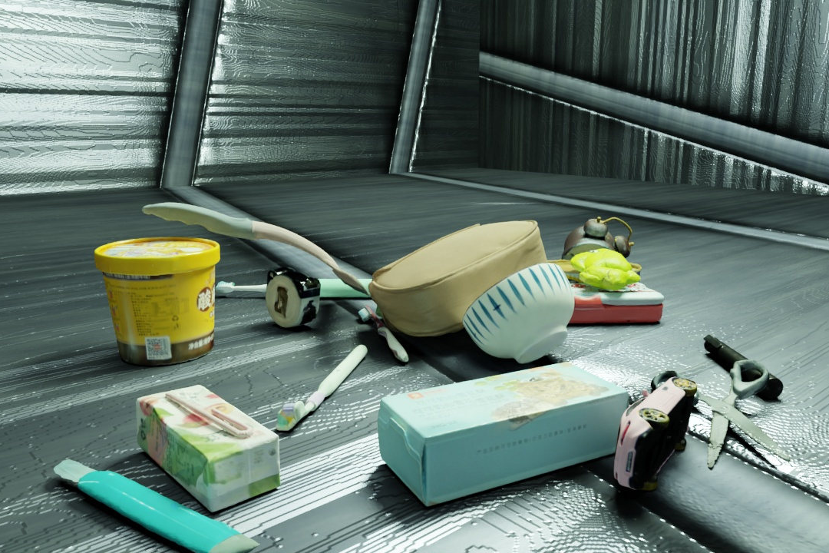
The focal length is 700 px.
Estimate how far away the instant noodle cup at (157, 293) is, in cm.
73.3
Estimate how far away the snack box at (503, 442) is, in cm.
51.3
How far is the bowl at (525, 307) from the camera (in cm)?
71.3
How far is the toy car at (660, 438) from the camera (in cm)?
50.6
